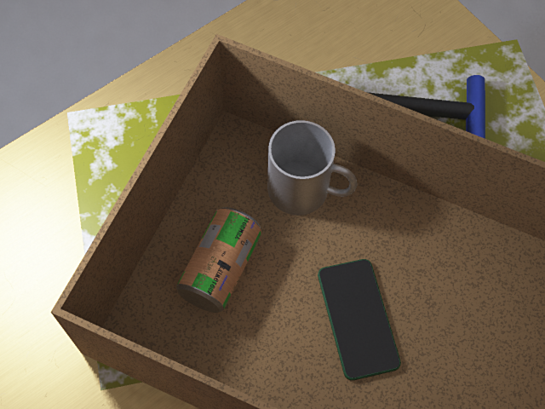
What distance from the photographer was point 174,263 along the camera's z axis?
3.527ft

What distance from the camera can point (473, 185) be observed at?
1.057 m

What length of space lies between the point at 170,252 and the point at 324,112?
0.273m

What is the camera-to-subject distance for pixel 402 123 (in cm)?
100.5

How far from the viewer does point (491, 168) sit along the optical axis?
3.296 ft

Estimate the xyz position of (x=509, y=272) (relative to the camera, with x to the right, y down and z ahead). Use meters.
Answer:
(0.314, 0.090, 1.078)

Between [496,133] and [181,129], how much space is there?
1.508ft

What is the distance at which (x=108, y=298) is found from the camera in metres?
1.016

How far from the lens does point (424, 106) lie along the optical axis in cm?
116.0

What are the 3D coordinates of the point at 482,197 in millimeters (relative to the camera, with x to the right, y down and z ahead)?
(276, -10, 1072)

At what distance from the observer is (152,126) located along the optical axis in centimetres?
116.5

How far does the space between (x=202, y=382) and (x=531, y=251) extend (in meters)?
0.503

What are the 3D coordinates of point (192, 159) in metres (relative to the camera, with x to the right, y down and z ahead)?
(-0.110, -0.061, 1.120)

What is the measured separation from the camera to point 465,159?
1014mm

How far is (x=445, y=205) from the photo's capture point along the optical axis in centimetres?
111.8

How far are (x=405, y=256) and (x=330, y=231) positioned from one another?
10.5 centimetres

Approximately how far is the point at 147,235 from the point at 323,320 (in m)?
0.253
